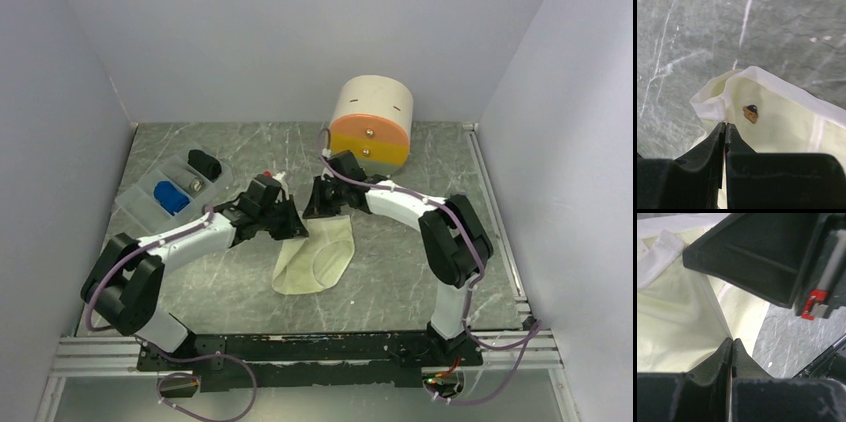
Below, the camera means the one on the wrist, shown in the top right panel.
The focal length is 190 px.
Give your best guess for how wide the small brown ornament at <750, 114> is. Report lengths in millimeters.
Around 16 millimeters.
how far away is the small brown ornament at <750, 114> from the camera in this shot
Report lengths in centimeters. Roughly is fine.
Around 21 centimeters.
